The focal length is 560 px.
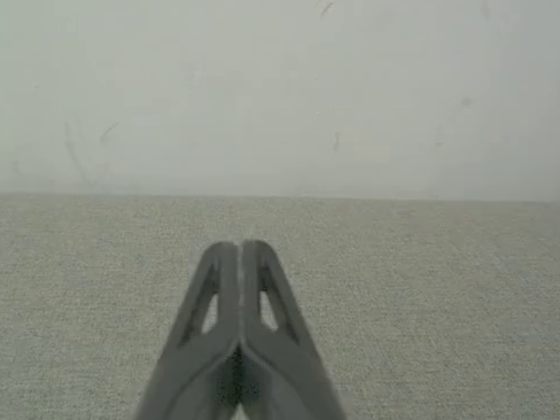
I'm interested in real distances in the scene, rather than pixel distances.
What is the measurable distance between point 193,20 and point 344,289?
0.295m

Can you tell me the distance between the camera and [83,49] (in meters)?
0.504

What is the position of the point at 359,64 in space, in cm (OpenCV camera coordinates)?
(7.5, -13.9, 53.7)

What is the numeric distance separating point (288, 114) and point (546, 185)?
0.999 feet

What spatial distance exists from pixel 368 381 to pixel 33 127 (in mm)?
421

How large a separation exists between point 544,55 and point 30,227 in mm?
488

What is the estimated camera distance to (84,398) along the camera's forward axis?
255mm

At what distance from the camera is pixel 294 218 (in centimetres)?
41.1

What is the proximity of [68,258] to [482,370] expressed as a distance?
0.245m

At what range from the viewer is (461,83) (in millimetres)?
558

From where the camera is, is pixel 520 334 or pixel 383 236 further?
pixel 383 236

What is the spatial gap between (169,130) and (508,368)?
1.256ft

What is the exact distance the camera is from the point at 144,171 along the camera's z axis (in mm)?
579

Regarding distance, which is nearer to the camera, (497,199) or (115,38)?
(115,38)

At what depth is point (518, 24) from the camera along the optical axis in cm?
53.0

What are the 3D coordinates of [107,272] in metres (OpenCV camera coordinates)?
(-0.104, 0.037, 0.339)

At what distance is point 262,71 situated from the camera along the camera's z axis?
20.94 inches

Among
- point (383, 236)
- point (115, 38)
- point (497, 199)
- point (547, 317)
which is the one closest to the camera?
point (547, 317)

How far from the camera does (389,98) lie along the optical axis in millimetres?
560

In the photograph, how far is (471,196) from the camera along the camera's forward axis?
2.073 ft

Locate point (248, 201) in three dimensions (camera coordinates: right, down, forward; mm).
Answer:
(-25, -7, 433)

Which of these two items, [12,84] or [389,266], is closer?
[389,266]

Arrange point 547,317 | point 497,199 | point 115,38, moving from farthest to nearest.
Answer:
1. point 497,199
2. point 115,38
3. point 547,317
